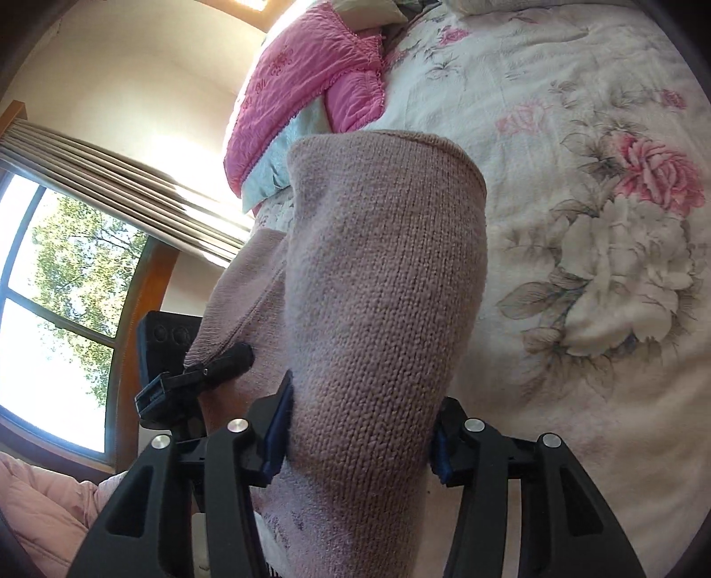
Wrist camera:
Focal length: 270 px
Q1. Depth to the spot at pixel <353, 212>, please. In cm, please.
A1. approx. 10.7 cm

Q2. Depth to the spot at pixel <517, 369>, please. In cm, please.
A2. approx. 18.0 cm

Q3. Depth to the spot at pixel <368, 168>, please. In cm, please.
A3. approx. 11.3 cm

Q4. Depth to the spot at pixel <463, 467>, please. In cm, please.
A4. approx. 6.4 cm

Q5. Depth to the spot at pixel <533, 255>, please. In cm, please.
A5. approx. 19.5 cm

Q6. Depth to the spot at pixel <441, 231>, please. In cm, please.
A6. approx. 10.1 cm

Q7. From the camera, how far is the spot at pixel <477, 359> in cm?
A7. approx. 21.0 cm

